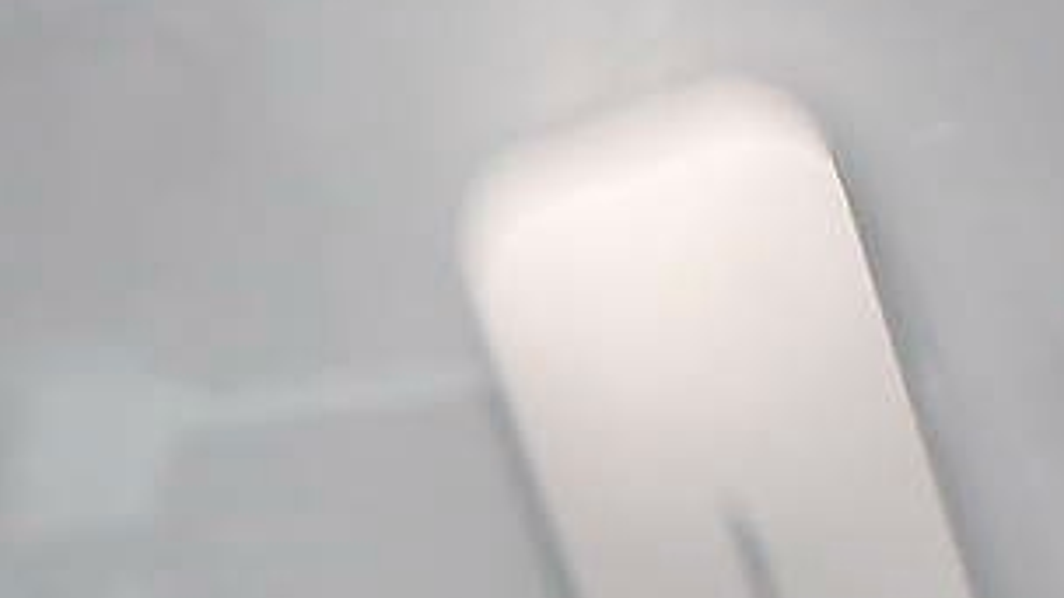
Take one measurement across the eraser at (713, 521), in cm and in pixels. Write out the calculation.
True span ≈ 6.6 cm
Edges: (558, 572), (928, 453)
Span in pixels = √((928 − 558)² + (572 − 453)²) = 389 px
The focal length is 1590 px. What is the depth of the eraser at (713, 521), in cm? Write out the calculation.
Distance = focal length × true span ÷ span in pixels = 1590 × 6.6 ÷ 389 = 27.0 cm
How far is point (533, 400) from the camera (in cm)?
26.6
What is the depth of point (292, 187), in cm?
26.0
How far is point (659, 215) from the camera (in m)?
0.254
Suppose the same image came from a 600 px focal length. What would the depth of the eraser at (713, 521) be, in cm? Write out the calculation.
Distance = focal length × true span ÷ span in pixels = 600 × 6.6 ÷ 389 = 10.2 cm
